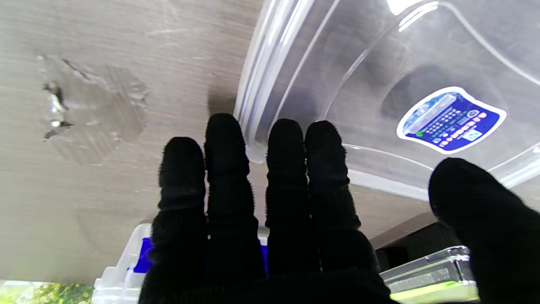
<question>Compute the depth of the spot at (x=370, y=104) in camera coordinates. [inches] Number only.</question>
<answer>4.8</answer>
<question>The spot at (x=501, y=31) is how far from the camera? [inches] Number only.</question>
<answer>3.8</answer>
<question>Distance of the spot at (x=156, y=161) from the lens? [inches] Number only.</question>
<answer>6.1</answer>
